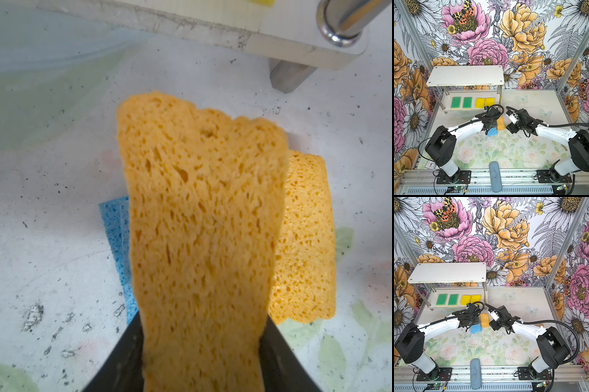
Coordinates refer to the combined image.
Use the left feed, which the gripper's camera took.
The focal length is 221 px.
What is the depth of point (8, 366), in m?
0.150
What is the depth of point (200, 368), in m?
0.073
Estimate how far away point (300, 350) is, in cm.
18.3
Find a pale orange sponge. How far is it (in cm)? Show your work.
Position in the image: (202, 204)
Edge pixels: (129, 241), (276, 241)
Size in the image = 276 − 129 = 147 px
True size ≈ 4.8 cm
Depth = focal length × true size / size in the image = 221 × 4.8 / 147 = 7.2 cm
